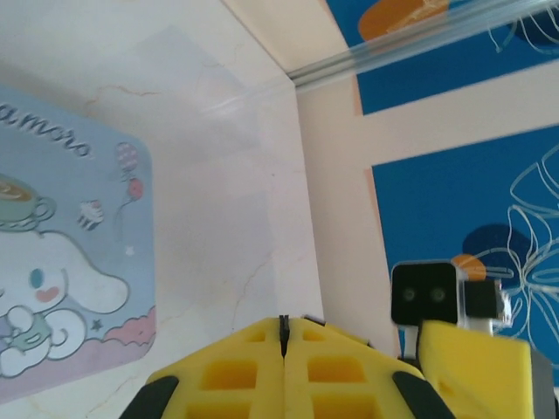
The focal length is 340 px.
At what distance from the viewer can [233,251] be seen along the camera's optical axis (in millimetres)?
418

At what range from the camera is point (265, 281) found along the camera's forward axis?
475 millimetres

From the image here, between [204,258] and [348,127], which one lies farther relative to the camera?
[348,127]

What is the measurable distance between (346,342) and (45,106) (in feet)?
0.563

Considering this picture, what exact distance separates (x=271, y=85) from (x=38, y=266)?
1.800 feet

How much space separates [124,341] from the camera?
0.178m

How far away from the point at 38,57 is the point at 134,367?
23.9 cm

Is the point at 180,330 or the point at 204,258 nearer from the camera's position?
the point at 180,330

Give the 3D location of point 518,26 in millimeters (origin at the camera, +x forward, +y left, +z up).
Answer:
(618, -432, 329)

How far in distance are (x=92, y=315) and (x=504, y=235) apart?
63.6cm

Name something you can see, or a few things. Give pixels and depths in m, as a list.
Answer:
- tin (61, 263): 0.156 m

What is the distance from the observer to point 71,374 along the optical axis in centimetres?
15.1

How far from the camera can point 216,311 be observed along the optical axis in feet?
1.204

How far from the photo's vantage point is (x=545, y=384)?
121 millimetres

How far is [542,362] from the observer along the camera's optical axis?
0.125m

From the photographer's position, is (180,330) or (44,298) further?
(180,330)

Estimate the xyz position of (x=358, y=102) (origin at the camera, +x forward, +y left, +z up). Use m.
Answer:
(0.734, -0.167, 0.225)

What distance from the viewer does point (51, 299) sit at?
5.86 inches
